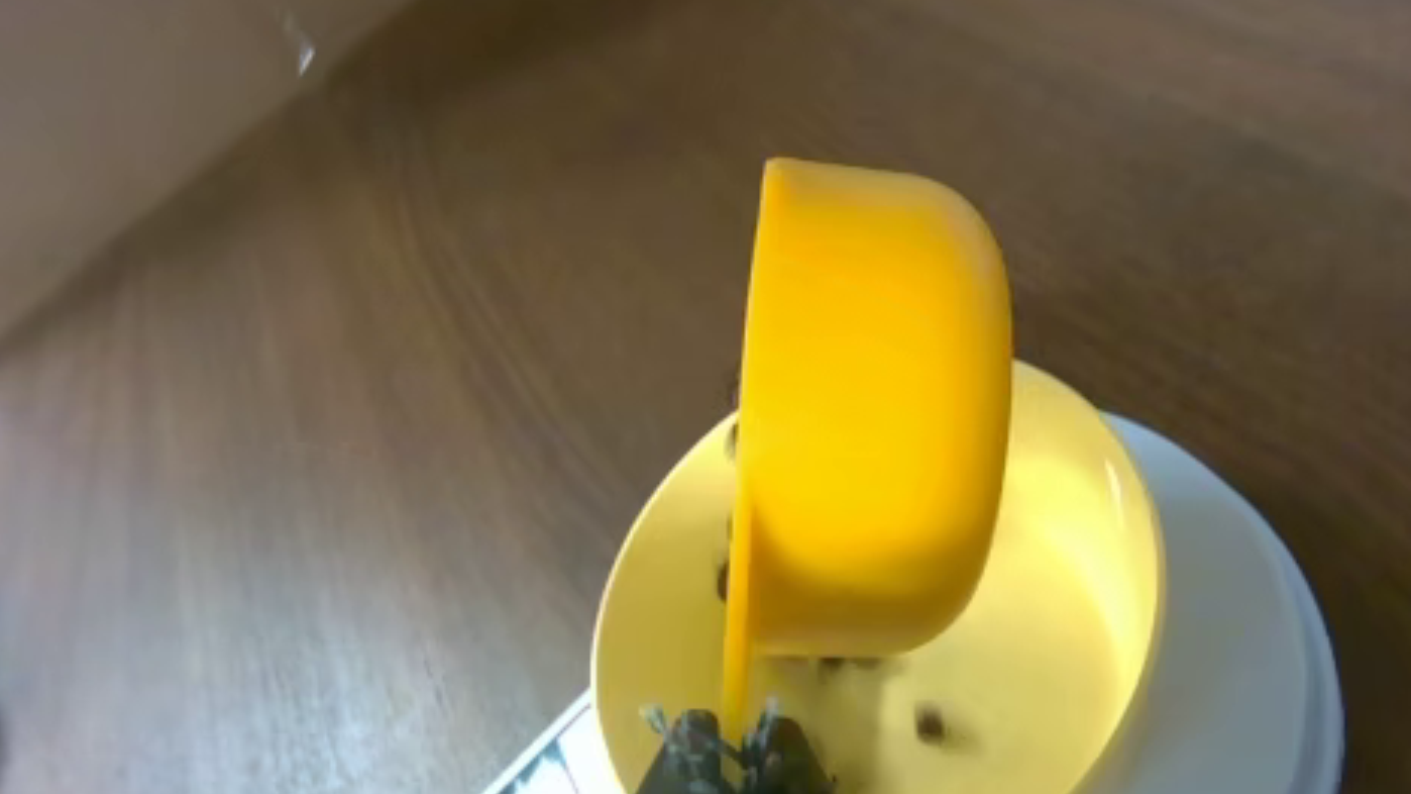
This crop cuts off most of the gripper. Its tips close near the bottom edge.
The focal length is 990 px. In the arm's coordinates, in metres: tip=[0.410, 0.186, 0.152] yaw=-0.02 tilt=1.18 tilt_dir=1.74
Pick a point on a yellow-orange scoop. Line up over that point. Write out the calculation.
Yellow-orange scoop: pixel (876, 295)
Where the gripper would land: below the picture
Offset right in the picture ≈ 0.022 m
Offset up in the picture ≈ 0.040 m
Picture right, in the arm's axes = (cos(yaw), sin(yaw)) = (cos(-0.02), sin(-0.02)) = (1.000, -0.020)
Picture up, in the arm's axes = (-sin(yaw), cos(yaw)) = (0.020, 1.000)
Move = offset right × picture right + offset up × picture up = 0.022 × (1.000, -0.020) + 0.040 × (0.020, 1.000) = (0.023, 0.040) m
New position = tip + move = (0.410, 0.186) + (0.023, 0.040) = (0.433, 0.226) m
Distance to move = √(0.023² + 0.040²) = 0.046 m
Lined up before moving (within 0.02 m)? 0.046 ≥ 0.02, so no
